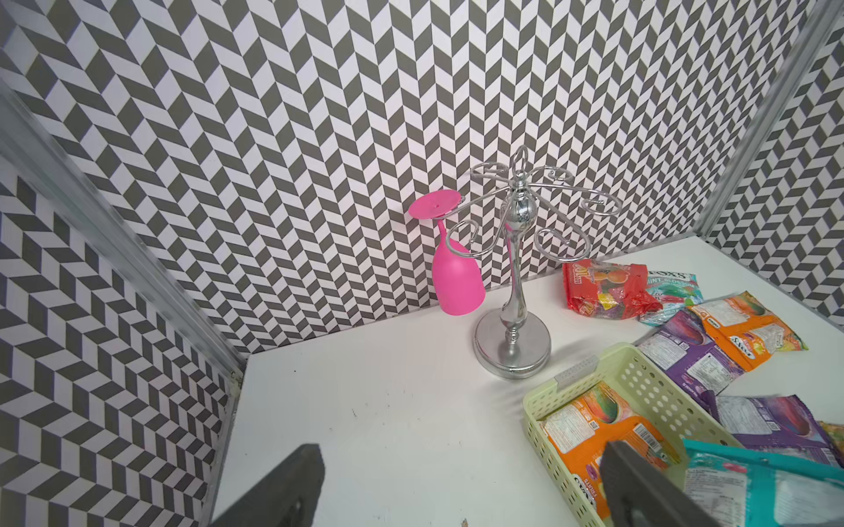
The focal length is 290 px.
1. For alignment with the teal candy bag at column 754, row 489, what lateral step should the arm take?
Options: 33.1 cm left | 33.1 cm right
33.1 cm right
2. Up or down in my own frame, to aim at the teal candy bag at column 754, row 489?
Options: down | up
down
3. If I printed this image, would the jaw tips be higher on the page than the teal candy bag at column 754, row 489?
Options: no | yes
yes
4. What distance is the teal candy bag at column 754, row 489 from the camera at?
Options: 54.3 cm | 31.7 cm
31.7 cm
